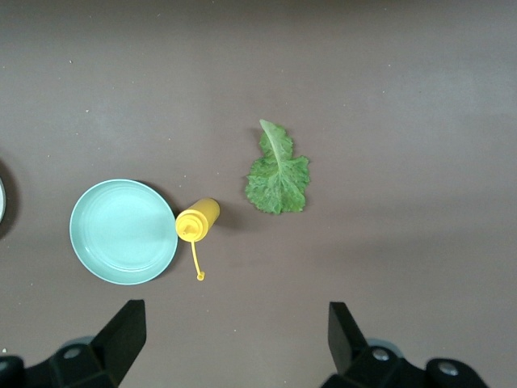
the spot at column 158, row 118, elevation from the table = 0.0 centimetres.
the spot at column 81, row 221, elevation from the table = 1.7 centimetres.
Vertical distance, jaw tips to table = 42.1 centimetres.
